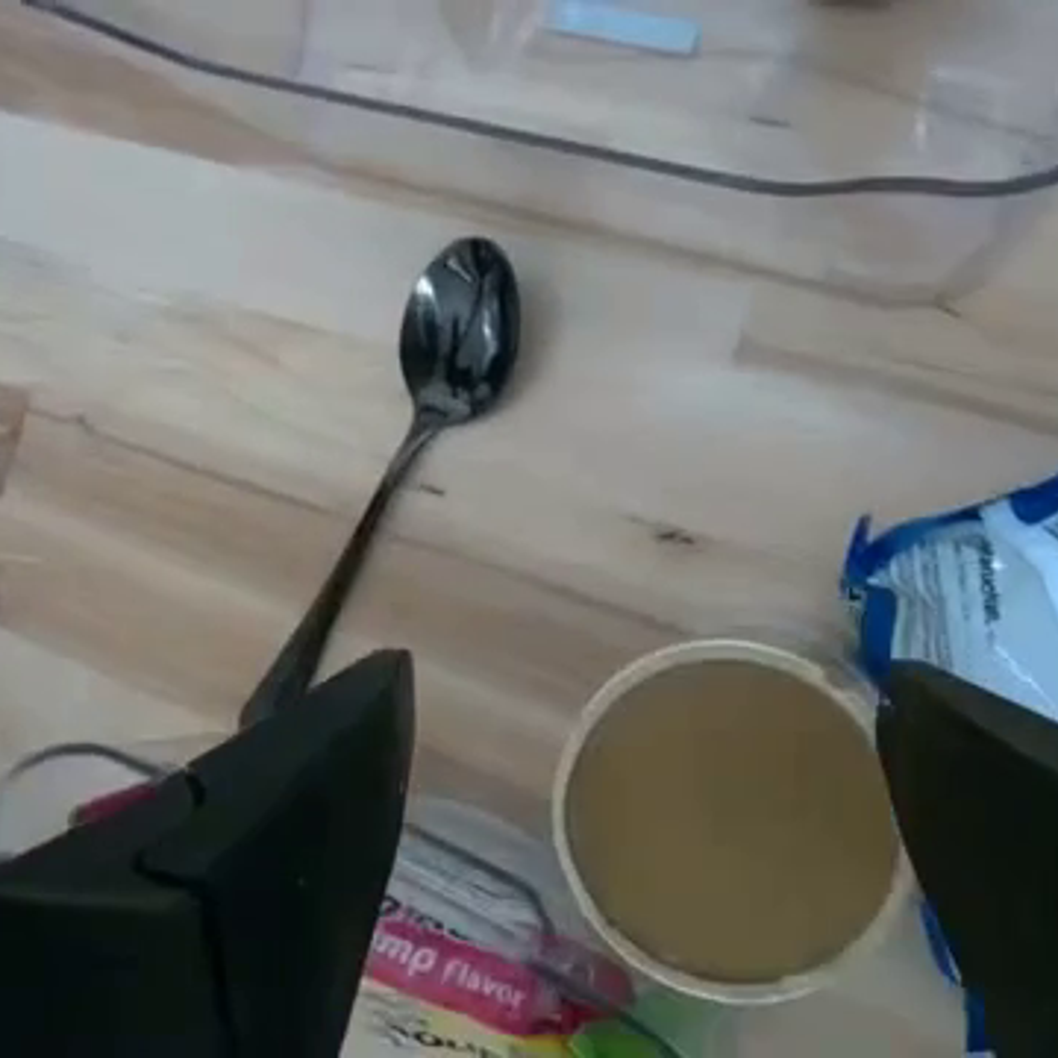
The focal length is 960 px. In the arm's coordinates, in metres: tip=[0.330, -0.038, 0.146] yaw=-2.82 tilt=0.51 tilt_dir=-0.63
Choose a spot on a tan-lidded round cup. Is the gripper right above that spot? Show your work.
Tan-lidded round cup: pixel (742, 650)
Going straight down, the gripper lands at: (717, 663)
Gap right in the image ~ 0.004 m
Gap up in the image ~ 0.002 m
Image right, in the arm's axes = (cos(yaw), sin(yaw)) = (cos(-2.82), sin(-2.82)) = (-0.949, -0.316)
Image up, in the arm's axes = (-sin(yaw), cos(yaw)) = (0.316, -0.949)
Move = gap right * image right + gap up * image up = 0.004 * (-0.949, -0.316) + 0.002 * (0.316, -0.949) = (-0.003, -0.003) m
New position = tip + move = (0.330, -0.038) + (-0.003, -0.003) = (0.327, -0.041) m
Length of the move = sqrt((-0.003)**2 + (-0.003)**2) = 0.004 m
Lined up (within 0.02 m)? 0.004 < 0.02, so yes
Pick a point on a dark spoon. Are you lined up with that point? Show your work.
Dark spoon: pixel (459, 336)
Going straight down, the gripper lands at: (717, 663)
Gap right in the image ~ -0.085 m
Gap up in the image ~ 0.082 m
Image right, in the arm's axes = (cos(yaw), sin(yaw)) = (cos(-2.82), sin(-2.82)) = (-0.949, -0.316)
Image up, in the arm's axes = (-sin(yaw), cos(yaw)) = (0.316, -0.949)
Move = gap right * image right + gap up * image up = -0.085 * (-0.949, -0.316) + 0.082 * (0.316, -0.949) = (0.107, -0.051) m
New position = tip + move = (0.330, -0.038) + (0.107, -0.051) = (0.437, -0.089) m
Length of the move = sqrt(0.107**2 + (-0.051)**2) = 0.119 m
Lined up (within 0.02 m)? 0.119 >= 0.02, so no
